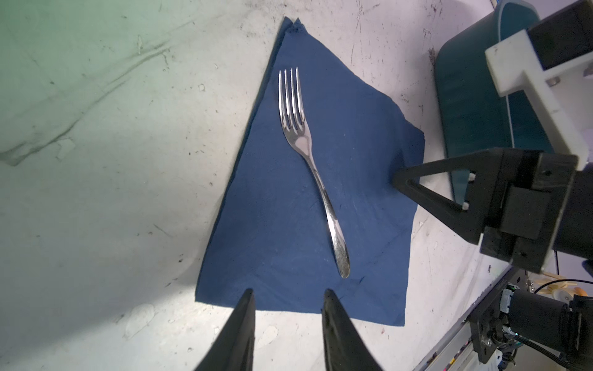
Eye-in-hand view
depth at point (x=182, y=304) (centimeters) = 13
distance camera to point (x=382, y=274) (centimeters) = 21
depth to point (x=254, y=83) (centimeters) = 15
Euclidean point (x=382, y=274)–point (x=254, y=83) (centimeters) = 20
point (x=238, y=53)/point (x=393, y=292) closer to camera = point (x=238, y=53)
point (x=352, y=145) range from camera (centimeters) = 19
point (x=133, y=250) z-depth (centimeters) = 12
